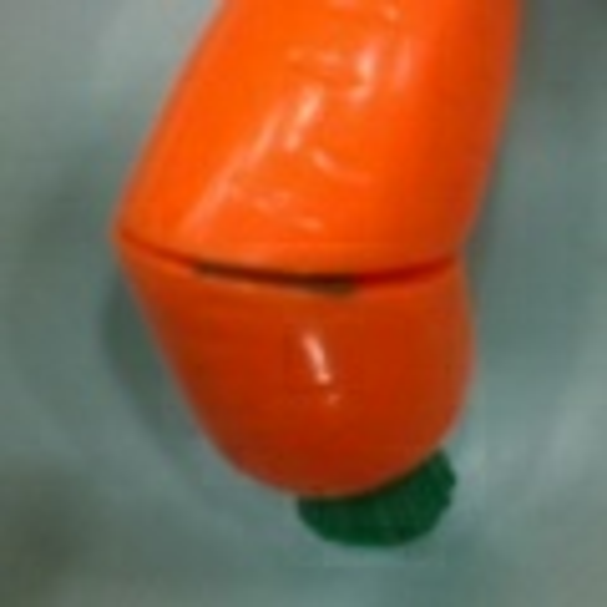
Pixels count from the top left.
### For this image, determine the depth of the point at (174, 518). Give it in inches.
4.1 inches

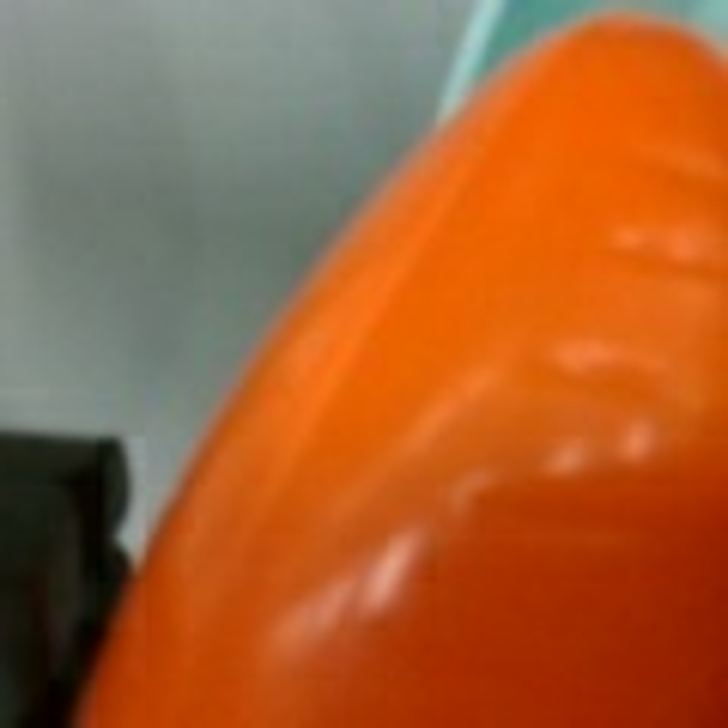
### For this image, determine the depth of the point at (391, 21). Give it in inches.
5.4 inches

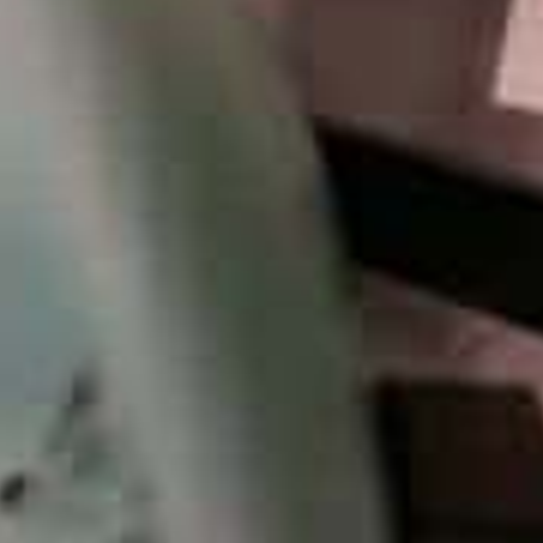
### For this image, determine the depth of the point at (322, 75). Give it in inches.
7.8 inches

